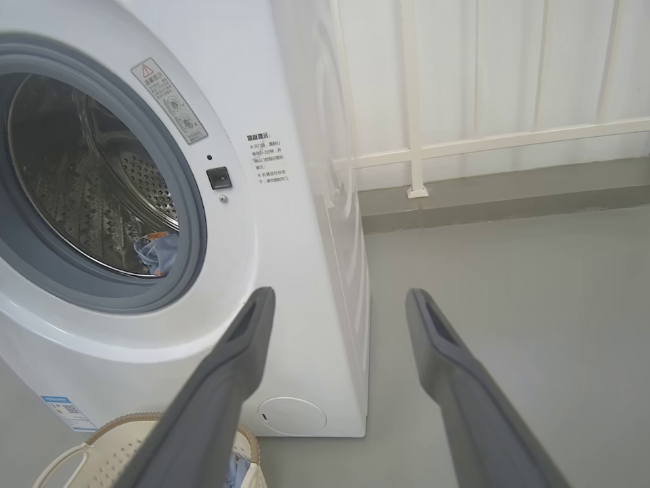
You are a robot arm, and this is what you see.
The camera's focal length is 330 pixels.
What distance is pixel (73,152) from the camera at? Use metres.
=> I'd say 0.573 metres.
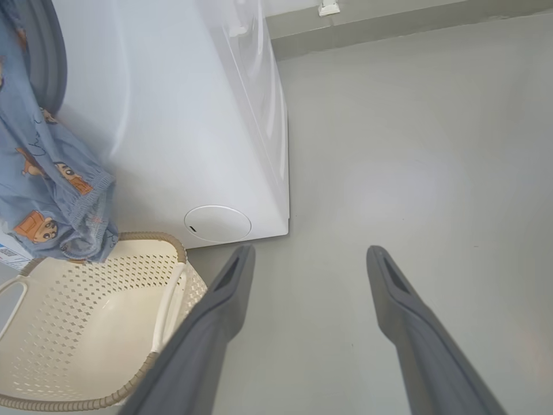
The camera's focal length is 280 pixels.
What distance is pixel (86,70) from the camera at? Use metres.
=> I'd say 0.318 metres.
